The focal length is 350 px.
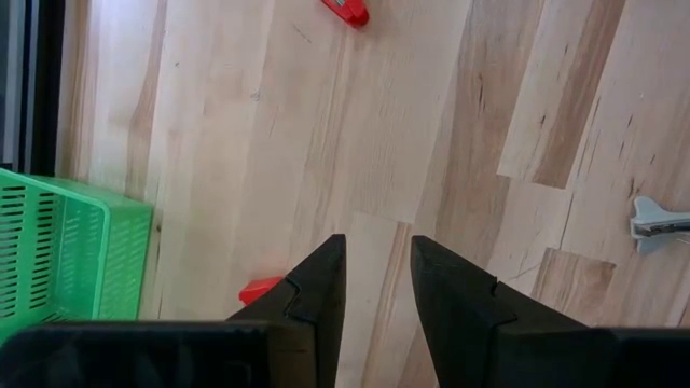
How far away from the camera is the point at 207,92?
0.893 ft

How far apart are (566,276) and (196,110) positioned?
0.978 ft

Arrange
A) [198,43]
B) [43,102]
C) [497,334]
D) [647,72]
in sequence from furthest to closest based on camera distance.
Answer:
[43,102]
[198,43]
[647,72]
[497,334]

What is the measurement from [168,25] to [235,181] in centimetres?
13.4

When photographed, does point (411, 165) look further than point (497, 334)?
Yes

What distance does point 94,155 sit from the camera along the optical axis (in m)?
0.301

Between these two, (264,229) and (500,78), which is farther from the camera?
(264,229)

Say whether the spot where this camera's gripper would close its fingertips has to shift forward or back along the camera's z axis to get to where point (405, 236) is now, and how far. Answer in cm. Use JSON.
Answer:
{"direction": "forward", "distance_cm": 14.5}

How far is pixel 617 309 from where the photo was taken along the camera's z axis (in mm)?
231

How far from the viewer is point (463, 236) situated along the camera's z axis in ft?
0.806

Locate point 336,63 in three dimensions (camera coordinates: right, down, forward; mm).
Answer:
(-7, -96, 249)

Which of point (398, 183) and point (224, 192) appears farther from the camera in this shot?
point (224, 192)

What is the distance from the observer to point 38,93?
0.292 meters

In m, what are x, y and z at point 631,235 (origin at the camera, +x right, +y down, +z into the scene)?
(0.183, 0.024, 0.222)

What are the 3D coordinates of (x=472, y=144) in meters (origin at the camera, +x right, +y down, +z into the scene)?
(0.085, -0.036, 0.237)

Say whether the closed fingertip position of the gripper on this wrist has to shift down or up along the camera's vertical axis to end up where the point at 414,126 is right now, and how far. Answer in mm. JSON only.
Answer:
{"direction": "up", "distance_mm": 69}

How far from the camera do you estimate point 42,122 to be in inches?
11.73

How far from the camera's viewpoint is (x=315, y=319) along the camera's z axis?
0.060 metres

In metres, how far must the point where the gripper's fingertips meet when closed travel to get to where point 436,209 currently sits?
0.148

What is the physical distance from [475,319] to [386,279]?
0.661 ft

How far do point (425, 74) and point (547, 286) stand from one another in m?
0.167

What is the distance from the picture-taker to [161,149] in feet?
0.941

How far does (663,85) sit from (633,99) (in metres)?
0.017

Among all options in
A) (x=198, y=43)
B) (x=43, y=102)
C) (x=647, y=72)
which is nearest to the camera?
(x=647, y=72)

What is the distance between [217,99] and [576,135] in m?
0.256

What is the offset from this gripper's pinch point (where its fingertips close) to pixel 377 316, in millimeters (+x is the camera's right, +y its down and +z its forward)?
(13, 71, 157)

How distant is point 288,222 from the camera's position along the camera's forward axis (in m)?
0.272
